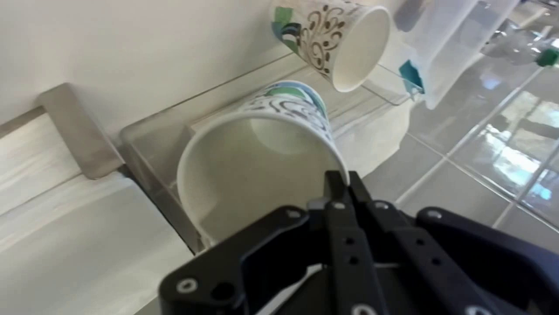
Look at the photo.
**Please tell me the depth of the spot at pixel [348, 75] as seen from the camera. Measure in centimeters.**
The camera is 33.4 cm from the spot at pixel [348, 75].

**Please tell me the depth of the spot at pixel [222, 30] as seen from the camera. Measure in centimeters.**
The camera is 33.8 cm from the spot at pixel [222, 30].

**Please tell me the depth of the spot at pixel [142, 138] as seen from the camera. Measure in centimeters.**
The camera is 34.4 cm from the spot at pixel [142, 138].

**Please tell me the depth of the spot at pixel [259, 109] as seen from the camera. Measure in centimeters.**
The camera is 14.8 cm from the spot at pixel [259, 109].

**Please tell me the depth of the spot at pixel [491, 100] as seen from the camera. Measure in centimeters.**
The camera is 59.0 cm from the spot at pixel [491, 100].

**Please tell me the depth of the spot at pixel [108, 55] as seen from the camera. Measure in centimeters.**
The camera is 27.6 cm from the spot at pixel [108, 55].

